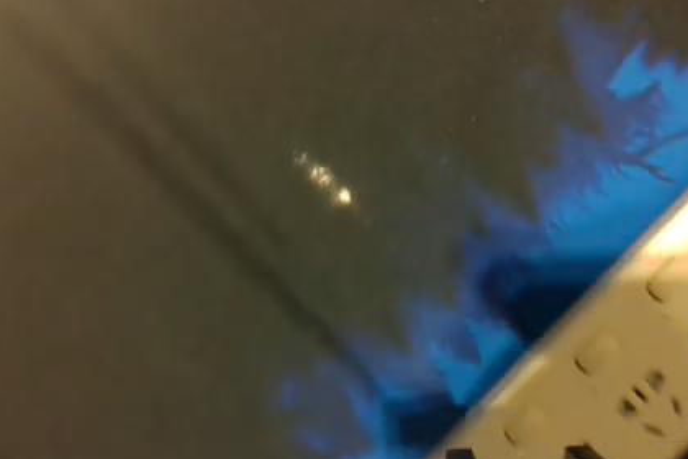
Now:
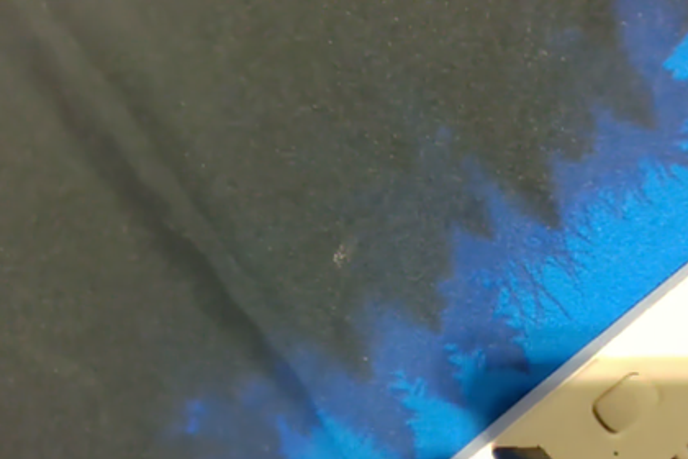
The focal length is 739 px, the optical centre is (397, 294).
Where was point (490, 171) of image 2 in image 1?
[483, 185]
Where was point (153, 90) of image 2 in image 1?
[220, 153]
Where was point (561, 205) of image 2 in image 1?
[539, 205]
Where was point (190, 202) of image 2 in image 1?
[261, 235]
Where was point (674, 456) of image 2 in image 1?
[634, 385]
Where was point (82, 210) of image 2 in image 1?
[181, 251]
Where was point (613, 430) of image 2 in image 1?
[588, 373]
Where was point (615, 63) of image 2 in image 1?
[571, 90]
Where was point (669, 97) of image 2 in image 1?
[614, 112]
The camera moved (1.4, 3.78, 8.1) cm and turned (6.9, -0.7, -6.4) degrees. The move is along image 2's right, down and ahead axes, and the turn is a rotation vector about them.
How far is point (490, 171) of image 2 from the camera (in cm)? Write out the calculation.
Match in image 1: (483, 185)
Lens distortion: small
With the camera's turn undone = (483, 185) rotated by (-6.9, 0.7, 6.4) degrees = (498, 285)
Disparity in y = 285 - 171 = 114 px
Pixels from centre = 285 - 294 = -9 px
Depth = (focal length * move down - pixels from centre * move ahead) / disparity = (739 * 3.78 - (-9) * 8.1) / 114 = (2793.42 - (-72.9)) / 114 = 2866.32 / 114 = 25.1 cm
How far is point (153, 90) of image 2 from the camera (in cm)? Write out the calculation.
Match in image 1: (220, 153)
Lens distortion: small
With the camera's turn undone = (220, 153) rotated by (-6.9, 0.7, 6.4) degrees = (244, 226)
Disparity in y = 226 - 90 = 136 px
Pixels from centre = 226 - 294 = -68 px
Depth = (focal length * move down - pixels from centre * move ahead) / disparity = (739 * 3.78 - (-68) * 8.1) / 136 = (2793.42 - (-550.8)) / 136 = 3344.22 / 136 = 24.6 cm
